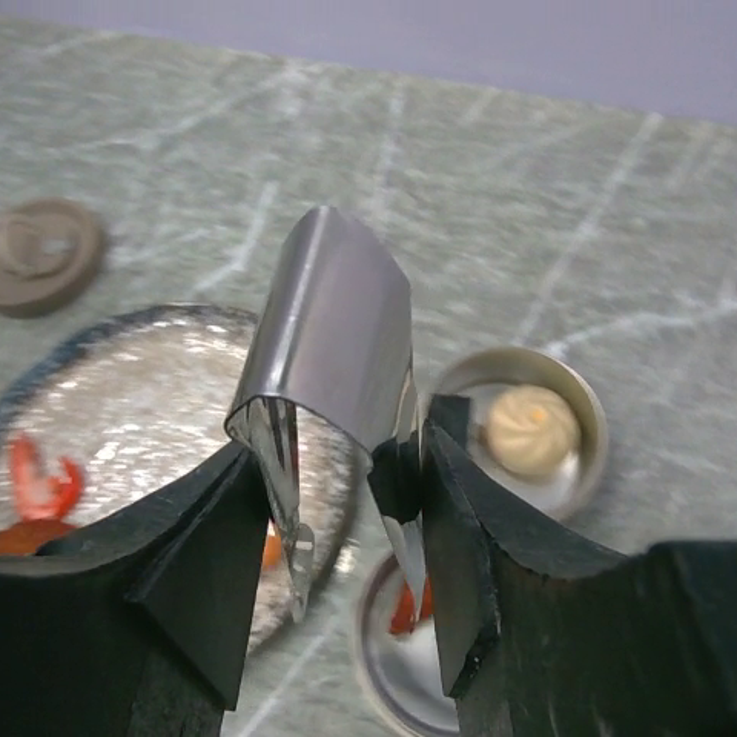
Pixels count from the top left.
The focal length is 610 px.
Which direction of camera yaw, left or right, would take the pale round ball farther from the middle of the image?
a. right b. left
b.
To nudge the pale round ball with the gripper, which way should the gripper head, left or right, from the camera's view?
a. left b. right
b.
